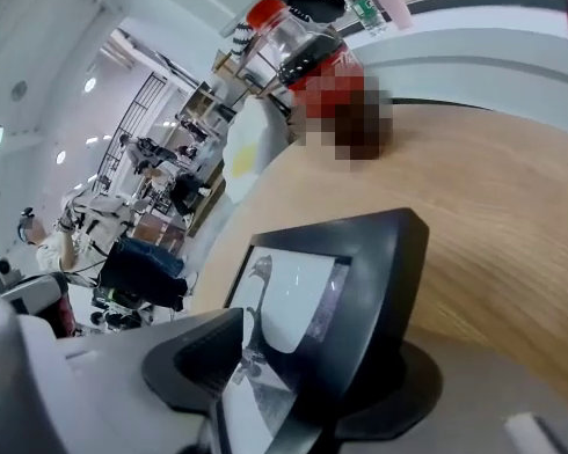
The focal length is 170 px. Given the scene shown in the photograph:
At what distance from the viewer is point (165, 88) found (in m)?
4.606

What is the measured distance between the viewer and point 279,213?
227 millimetres

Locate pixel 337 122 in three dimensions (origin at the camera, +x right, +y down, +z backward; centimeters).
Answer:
(4.4, -8.7, -12.8)

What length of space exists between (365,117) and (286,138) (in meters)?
1.068

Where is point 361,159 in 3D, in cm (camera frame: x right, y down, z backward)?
(8.0, -7.1, -16.7)

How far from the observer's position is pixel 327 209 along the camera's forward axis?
17.2 cm

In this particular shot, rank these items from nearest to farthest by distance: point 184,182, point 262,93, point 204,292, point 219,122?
point 204,292
point 262,93
point 184,182
point 219,122

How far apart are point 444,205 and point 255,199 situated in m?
0.258

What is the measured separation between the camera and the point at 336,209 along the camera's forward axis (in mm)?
164

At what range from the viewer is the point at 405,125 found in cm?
14.2

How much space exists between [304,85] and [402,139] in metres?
0.107

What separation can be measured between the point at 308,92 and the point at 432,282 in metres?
0.154

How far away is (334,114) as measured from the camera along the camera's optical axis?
4.78 inches

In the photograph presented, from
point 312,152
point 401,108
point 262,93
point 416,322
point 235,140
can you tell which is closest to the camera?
point 416,322

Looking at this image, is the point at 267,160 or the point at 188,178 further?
the point at 188,178

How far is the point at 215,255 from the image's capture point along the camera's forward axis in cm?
31.4

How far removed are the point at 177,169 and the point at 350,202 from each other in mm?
2664

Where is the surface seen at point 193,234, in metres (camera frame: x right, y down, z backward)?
(-1.239, 0.100, -2.230)

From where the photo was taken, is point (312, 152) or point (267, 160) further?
point (267, 160)

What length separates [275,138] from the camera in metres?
0.992

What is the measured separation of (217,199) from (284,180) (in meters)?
2.087

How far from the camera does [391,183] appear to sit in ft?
0.434

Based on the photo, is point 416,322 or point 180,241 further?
point 180,241
